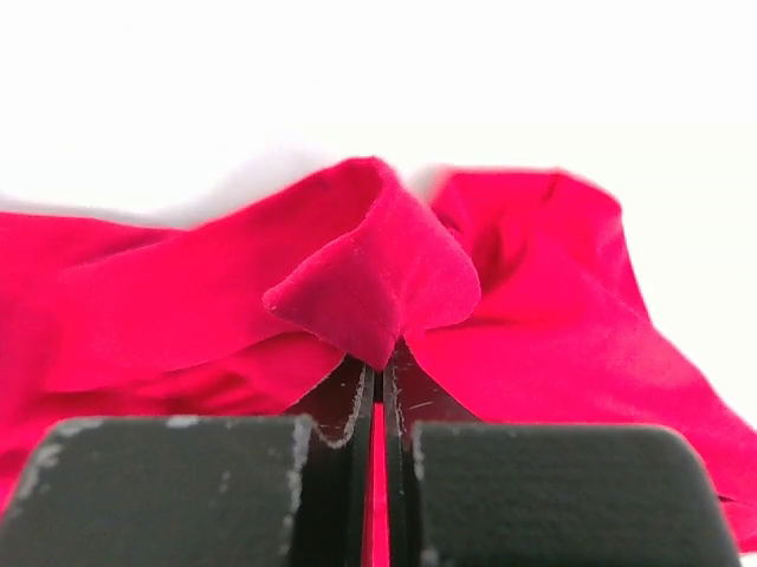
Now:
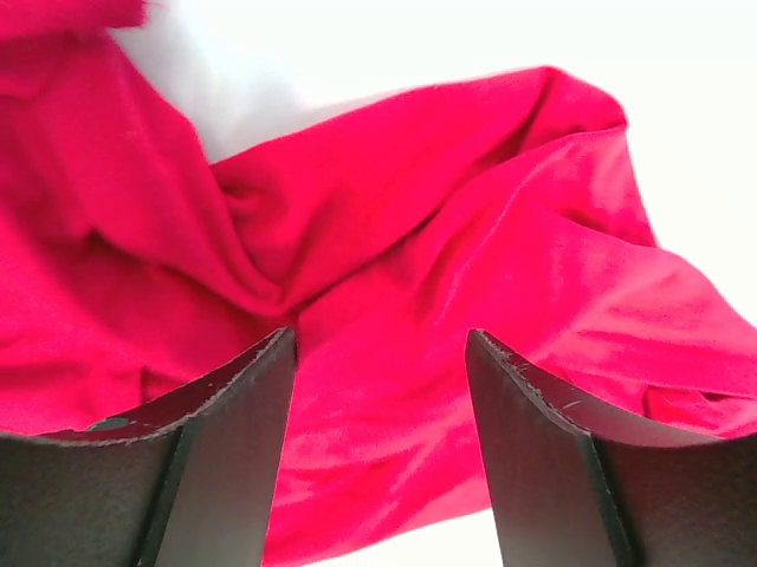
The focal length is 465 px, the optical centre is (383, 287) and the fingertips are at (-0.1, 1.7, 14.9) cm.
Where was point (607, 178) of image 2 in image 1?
[608, 255]
